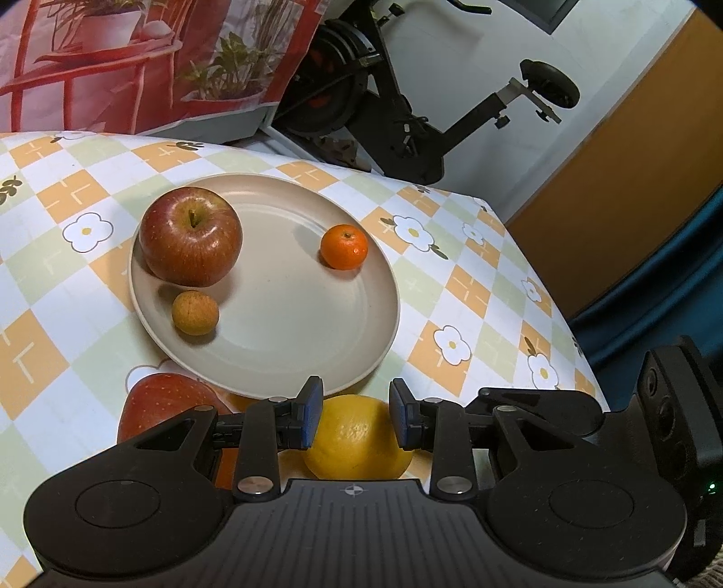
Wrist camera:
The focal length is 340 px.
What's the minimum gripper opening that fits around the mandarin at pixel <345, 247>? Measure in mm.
~39 mm
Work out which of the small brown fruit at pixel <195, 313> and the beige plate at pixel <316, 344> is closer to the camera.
The small brown fruit
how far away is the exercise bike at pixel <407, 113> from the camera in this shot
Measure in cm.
~89.6 cm
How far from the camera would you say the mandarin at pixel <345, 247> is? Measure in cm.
~26.2 cm
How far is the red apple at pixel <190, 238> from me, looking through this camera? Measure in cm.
~17.0 cm
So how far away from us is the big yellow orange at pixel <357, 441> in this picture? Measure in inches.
~5.9 in
